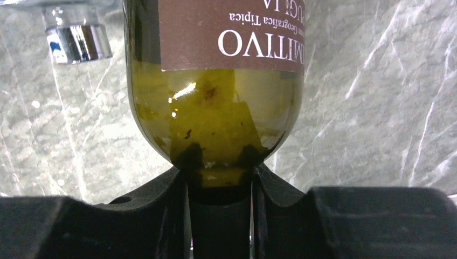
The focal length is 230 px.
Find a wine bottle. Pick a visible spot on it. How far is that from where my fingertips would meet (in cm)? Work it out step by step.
Where the fingertips would meet: pixel (223, 157), depth ≈ 14.9 cm
Wine bottle: pixel (214, 50), depth ≈ 8.0 cm
Forward = object depth − fingertip depth = 8.0 − 14.9 = -6.9 cm
Right of the fingertips ≈ 0.0 cm
Down from the fingertips ≈ -4.5 cm
Total distance = √(forward² + right² + down²) = √((-6.9)² + 0.0² + (-4.5)²) = 8.2 cm
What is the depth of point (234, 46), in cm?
8.1
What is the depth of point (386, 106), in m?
0.214
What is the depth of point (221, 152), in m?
0.093
